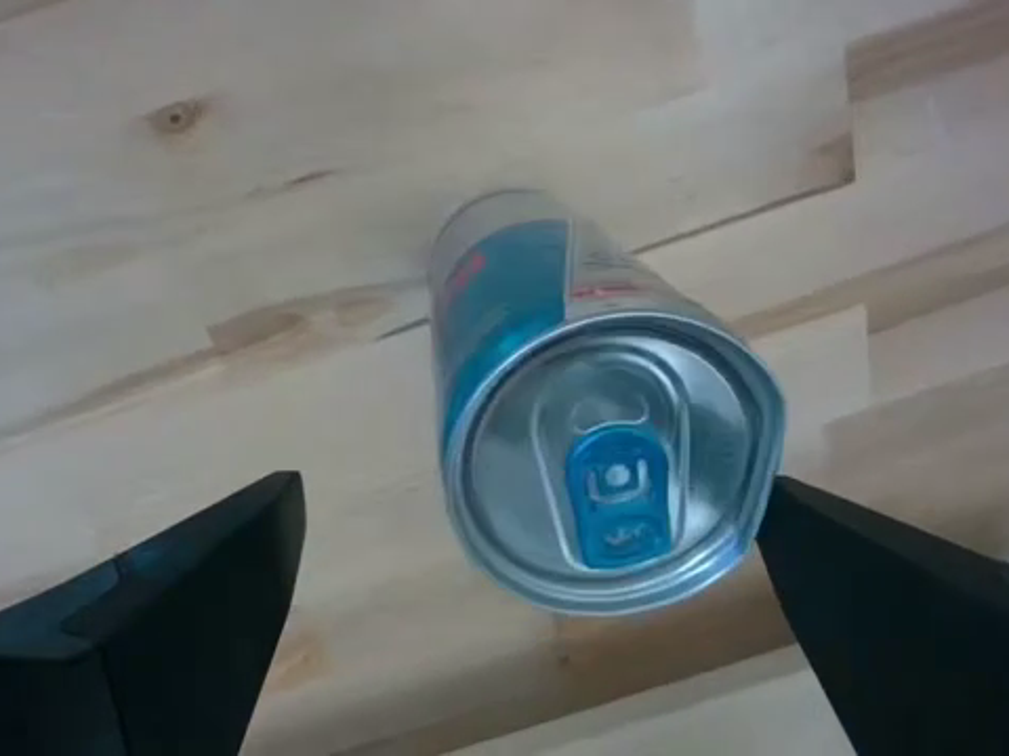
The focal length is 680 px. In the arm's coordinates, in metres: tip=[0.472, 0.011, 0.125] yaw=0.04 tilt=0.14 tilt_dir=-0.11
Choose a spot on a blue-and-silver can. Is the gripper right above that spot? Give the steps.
Blue-and-silver can: pixel (602, 454)
Going straight down, the gripper lands at: (533, 502)
Error right in the picture ~ 0.007 m
Error up in the picture ~ 0.014 m
Picture right, in the arm's axes = (cos(yaw), sin(yaw)) = (cos(0.04), sin(0.04)) = (0.999, 0.040)
Picture up, in the arm's axes = (-sin(yaw), cos(yaw)) = (-0.040, 0.999)
Move = error right * picture right + error up * picture up = 0.007 * (0.999, 0.040) + 0.014 * (-0.040, 0.999) = (0.006, 0.014) m
Target = tip + move = (0.472, 0.011) + (0.006, 0.014) = (0.478, 0.025) m
Length of the move = sqrt(0.006**2 + 0.014**2) = 0.015 m
Lined up (within 0.02 m)? 0.015 < 0.02, so yes
